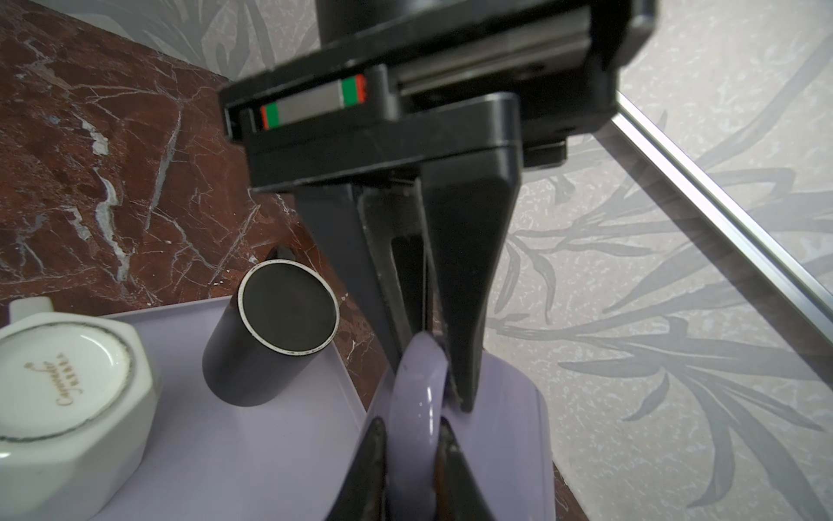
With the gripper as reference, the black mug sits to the left.
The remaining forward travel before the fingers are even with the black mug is 10 cm.
